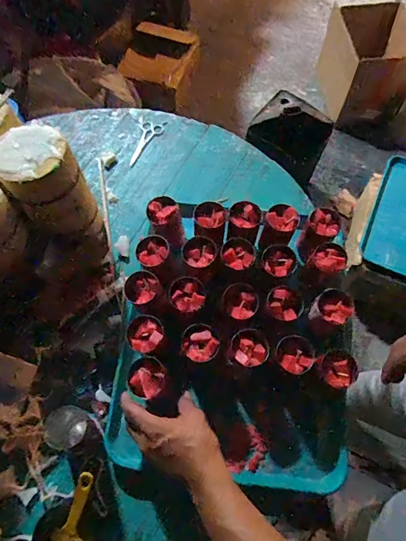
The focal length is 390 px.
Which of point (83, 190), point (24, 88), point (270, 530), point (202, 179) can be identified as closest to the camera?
point (270, 530)

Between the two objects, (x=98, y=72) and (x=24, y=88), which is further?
(x=98, y=72)

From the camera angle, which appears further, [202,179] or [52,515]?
[202,179]

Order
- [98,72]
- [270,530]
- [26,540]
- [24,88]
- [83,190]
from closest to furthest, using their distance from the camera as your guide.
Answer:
[270,530] → [26,540] → [83,190] → [24,88] → [98,72]

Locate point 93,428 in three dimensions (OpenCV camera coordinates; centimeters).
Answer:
(-16.5, 23.8, 58.3)

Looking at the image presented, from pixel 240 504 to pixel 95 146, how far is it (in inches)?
27.41

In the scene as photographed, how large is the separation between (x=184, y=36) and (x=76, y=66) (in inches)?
28.62

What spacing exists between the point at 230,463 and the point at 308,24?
2.31 meters

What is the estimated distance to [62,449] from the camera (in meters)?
0.57

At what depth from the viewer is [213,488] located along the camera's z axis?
432 millimetres

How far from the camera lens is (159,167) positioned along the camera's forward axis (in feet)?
2.58

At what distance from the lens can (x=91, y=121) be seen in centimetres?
84.7

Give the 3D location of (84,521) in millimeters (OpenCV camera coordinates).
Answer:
(-164, 346, 536)

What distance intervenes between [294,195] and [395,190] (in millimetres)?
764

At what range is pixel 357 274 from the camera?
4.036ft

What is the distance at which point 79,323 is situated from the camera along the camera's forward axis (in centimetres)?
64.3

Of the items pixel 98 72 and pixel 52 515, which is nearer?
pixel 52 515

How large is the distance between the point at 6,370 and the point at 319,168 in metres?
1.43

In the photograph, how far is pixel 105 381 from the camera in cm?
60.5

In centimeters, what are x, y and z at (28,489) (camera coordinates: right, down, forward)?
(-24.8, 31.3, 55.3)

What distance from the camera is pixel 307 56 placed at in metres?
2.12

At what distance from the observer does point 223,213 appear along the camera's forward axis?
0.62 meters

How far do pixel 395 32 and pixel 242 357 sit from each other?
1625 mm
